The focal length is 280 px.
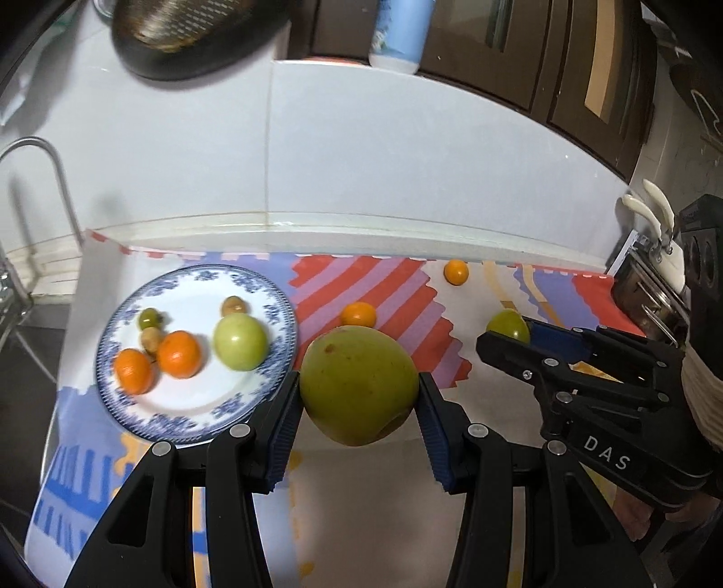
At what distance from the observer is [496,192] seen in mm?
329

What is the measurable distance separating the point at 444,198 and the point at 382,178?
9.0 centimetres

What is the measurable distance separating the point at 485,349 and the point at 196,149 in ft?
1.108

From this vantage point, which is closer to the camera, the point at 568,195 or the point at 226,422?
the point at 226,422

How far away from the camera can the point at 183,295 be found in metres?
0.270

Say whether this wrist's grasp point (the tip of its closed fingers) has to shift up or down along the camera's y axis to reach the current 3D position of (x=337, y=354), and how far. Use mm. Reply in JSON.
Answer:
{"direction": "up", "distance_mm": 18}

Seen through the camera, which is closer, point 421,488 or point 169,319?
point 421,488

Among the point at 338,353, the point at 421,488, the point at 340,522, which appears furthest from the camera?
the point at 421,488

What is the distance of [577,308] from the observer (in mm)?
381

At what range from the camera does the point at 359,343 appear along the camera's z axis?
0.335ft

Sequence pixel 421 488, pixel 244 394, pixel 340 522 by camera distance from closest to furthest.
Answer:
pixel 340 522
pixel 421 488
pixel 244 394

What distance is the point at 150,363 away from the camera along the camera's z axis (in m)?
0.186

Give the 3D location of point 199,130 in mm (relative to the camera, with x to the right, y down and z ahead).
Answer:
(-174, -194, 223)

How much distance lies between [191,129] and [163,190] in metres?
0.087

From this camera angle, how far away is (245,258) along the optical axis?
32.3 cm

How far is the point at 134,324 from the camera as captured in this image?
0.227m

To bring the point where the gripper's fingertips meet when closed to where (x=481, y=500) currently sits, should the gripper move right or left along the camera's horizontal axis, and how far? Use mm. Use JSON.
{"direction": "right", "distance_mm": 29}

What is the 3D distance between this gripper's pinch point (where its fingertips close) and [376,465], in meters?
0.101

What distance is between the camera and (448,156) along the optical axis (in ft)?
0.952

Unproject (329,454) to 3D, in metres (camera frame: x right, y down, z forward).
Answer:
(-0.022, 0.110, 0.187)

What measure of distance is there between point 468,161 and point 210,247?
0.346 meters

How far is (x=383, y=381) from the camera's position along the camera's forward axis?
0.095 metres

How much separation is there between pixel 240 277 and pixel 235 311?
0.066m

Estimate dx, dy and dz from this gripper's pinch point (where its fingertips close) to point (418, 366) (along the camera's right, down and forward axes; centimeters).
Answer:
(5.8, 2.2, 12.7)

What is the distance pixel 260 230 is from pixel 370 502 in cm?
30.8

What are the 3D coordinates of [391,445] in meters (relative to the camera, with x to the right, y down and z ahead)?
(0.026, 0.108, 0.198)

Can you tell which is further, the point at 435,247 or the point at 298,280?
the point at 435,247
